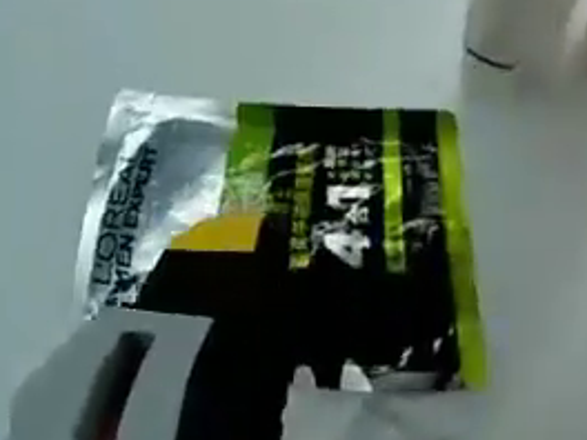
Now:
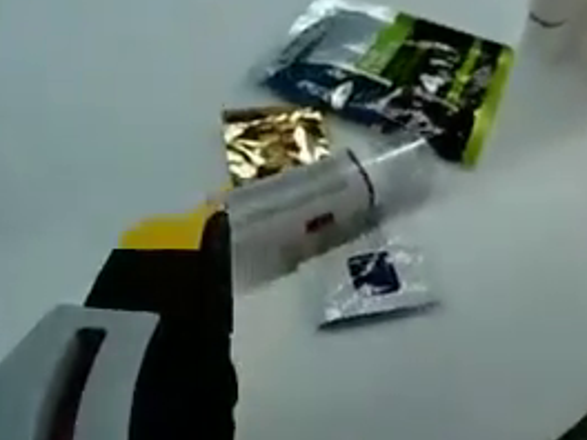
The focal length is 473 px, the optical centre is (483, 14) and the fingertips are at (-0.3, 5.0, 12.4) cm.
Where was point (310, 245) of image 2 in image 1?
out of view
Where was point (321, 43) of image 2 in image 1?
[140, 216]
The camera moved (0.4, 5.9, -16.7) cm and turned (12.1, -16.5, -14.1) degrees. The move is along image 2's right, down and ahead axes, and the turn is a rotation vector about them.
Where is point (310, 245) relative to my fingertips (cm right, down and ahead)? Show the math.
Same point in image 1: out of view, so can't triangulate
Depth ≈ 19.1 cm
Right of the camera ≈ -8.1 cm
Down from the camera ≈ 10.8 cm
From the fingertips = (right, down, depth) - fingertips = (-8.1, 10.8, 19.1) - (-0.3, 5.0, 12.4) = (-7.8, 5.8, 6.7) cm
Between the fingers? no
